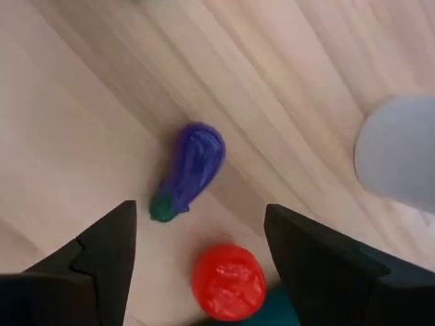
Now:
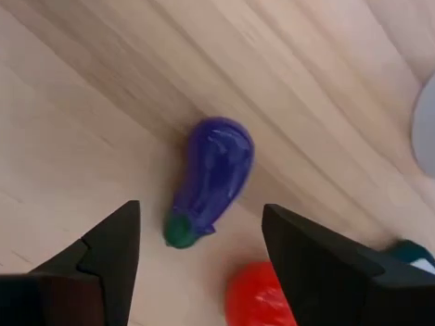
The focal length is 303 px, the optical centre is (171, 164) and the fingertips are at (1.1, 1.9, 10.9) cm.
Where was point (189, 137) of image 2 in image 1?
[176, 135]
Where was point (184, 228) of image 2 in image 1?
[166, 206]
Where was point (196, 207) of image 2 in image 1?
[176, 191]
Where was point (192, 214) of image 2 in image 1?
[173, 195]
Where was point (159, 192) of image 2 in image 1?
[149, 175]
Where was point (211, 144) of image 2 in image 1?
[193, 143]
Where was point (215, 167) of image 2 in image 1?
[194, 161]
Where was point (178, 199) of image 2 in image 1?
[163, 183]
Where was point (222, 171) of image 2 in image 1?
[198, 165]
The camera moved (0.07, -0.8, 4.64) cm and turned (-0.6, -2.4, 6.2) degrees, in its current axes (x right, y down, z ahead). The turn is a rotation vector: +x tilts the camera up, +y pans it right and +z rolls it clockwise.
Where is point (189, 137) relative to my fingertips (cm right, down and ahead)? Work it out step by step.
In image 1: (176, 135)
Lens distortion: small
Corrected for the turn = (176, 135) rotated by (0.6, 2.4, -6.2) degrees = (185, 131)
Shift in y = 131 - 137 = -6 px, too small to triangulate
Depth ≈ 15.7 cm
Right of the camera = (x - centre x) · depth / focal length = (189 - 171) · 15.7 / 303 = 0.9 cm
Down from the camera = (y - centre y) · depth / focal length = (137 - 164) · 15.7 / 303 = -1.4 cm
Offset = (right, down, depth) - fingertips = (0.9, -1.4, 15.7) - (1.1, 1.9, 10.9) = (-0.2, -3.3, 4.8) cm
Between the fingers? no
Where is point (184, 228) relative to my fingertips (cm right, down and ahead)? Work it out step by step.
In image 1: (166, 206)
Lens distortion: small
Corrected for the turn = (166, 206) rotated by (0.6, 2.4, -6.2) degrees = (183, 202)
Shift in y = 202 - 228 = -26 px
Pixels from centre = 202 - 164 = 38 px
Depth = (focal length · move down - pixels from centre · move ahead) / shift = (303 · (-0.8) - 38 · 4.64) / (-26) = (-242.4 - 176.32) / (-26) = -418.72 / (-26) = 16.1 cm
Right of the camera = (x - centre x) · depth / focal length = (184 - 171) · 16.1 / 303 = 0.7 cm
Down from the camera = (y - centre y) · depth / focal length = (228 - 164) · 16.1 / 303 = 3.4 cm
Offset = (right, down, depth) - fingertips = (0.7, 3.4, 16.1) - (1.1, 1.9, 10.9) = (-0.4, 1.5, 5.2) cm
Between the fingers? no
